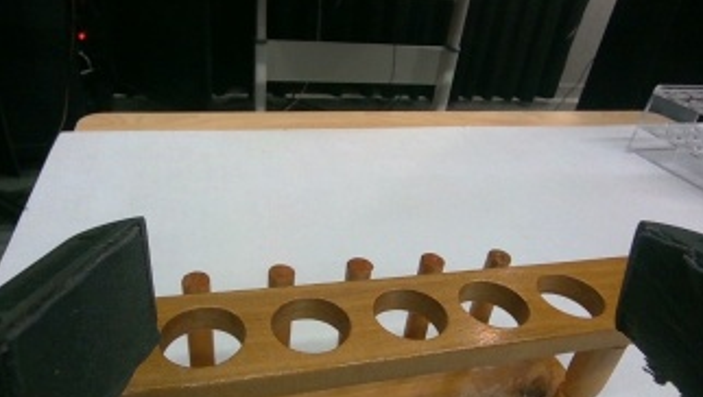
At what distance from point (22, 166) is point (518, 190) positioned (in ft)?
4.671

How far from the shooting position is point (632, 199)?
16.79 inches

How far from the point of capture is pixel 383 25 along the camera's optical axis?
2.121 meters

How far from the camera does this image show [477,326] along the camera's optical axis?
0.473 feet

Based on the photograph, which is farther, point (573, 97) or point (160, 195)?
point (573, 97)

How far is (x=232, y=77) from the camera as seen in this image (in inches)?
86.11

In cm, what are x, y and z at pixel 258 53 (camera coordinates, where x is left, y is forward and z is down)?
(32.7, 168.3, -50.9)

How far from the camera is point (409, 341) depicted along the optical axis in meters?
0.135

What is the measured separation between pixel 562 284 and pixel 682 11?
1478 millimetres

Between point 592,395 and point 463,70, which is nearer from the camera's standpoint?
point 592,395

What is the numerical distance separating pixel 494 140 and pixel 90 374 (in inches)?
19.32

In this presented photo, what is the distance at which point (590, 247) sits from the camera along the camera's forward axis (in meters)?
0.350

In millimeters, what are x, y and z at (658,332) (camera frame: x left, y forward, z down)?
(-52, 81, 23)

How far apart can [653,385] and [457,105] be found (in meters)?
2.370

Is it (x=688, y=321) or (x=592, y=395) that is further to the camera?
(x=592, y=395)

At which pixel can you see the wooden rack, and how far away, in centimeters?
[370,358], 12.8 centimeters

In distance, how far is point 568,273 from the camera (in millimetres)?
172

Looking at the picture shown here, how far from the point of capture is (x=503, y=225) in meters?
0.363
